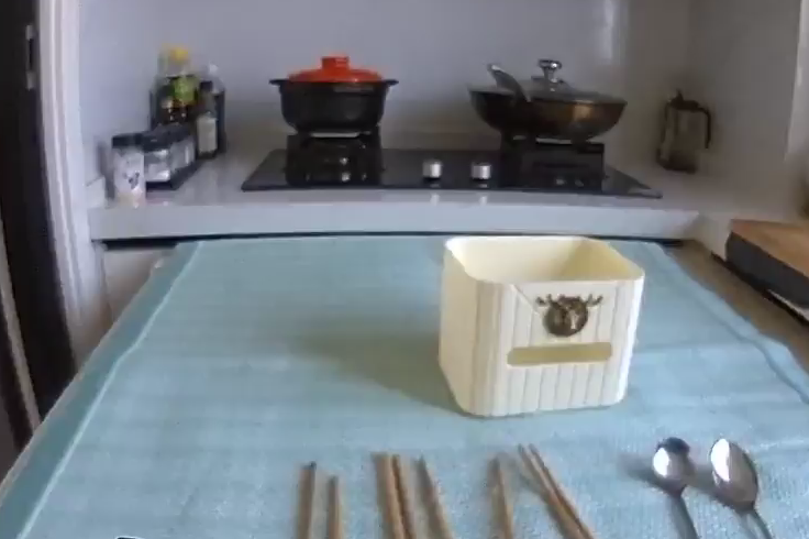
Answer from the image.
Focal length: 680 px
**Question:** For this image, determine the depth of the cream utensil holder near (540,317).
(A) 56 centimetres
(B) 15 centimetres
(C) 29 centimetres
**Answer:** (A)

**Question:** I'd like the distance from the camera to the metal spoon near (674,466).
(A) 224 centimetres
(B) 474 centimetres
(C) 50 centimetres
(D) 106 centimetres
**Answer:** (C)

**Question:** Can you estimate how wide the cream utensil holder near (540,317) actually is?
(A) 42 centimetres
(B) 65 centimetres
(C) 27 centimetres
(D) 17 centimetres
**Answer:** (D)

